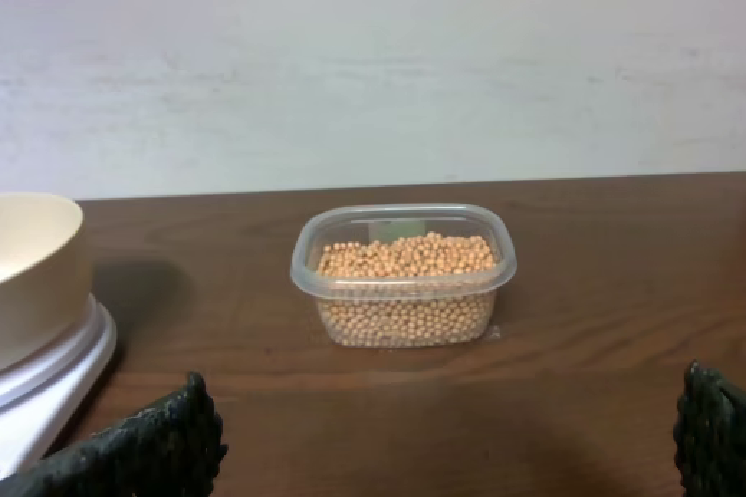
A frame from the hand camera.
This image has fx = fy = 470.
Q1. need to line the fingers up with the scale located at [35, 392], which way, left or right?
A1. Hmm, left.

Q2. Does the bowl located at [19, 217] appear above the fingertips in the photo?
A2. Yes.

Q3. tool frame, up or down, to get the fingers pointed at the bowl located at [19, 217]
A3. Move down.

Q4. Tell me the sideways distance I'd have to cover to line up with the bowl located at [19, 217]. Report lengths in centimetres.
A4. Should be 30.8 centimetres to the left.

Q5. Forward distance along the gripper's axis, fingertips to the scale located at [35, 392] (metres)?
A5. Close to 0.149 metres.

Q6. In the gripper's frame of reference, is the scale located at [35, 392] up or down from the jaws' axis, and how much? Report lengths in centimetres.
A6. Move the gripper 12.2 centimetres down.

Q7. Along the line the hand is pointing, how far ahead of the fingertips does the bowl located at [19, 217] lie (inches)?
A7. Estimated 9.6 inches.

